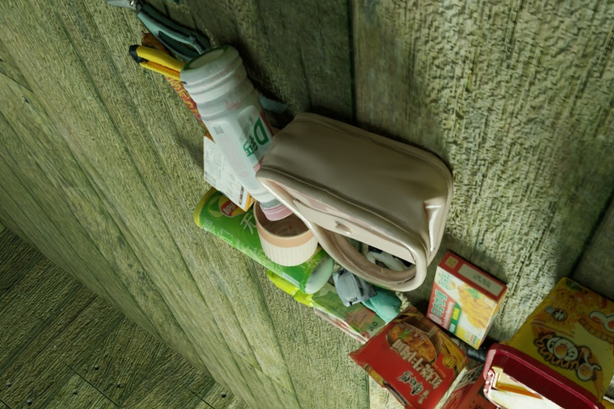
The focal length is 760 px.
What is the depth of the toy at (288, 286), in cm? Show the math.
Edges: (266, 274), (312, 303)
Real span ≈ 9.2 cm
Span in the image = √((312 − 266)² + (303 − 274)²) = 54 px
Distance = focal length × real span / span in the image = 760 × 9.2 / 54 = 129.5 cm
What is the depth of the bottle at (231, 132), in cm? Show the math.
Edges: (203, 54), (285, 217)
Real span ≈ 20.0 cm
Span in the image = √((285 − 203)² + (217 − 54)²) = 182 px
Distance = focal length × real span / span in the image = 760 × 20.0 / 182 = 83.5 cm
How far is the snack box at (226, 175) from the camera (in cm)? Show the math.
Edges: (202, 138), (249, 209)
Real span ≈ 10.8 cm
Span in the image = √((249 − 202)² + (209 − 138)²) = 85 px
Distance = focal length × real span / span in the image = 760 × 10.8 / 85 = 96.6 cm
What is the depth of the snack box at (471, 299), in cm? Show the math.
Edges: (435, 272), (498, 310)
Real span ≈ 8.8 cm
Span in the image = √((498 − 435)² + (310 − 272)²) = 74 px
Distance = focal length × real span / span in the image = 760 × 8.8 / 74 = 90.4 cm
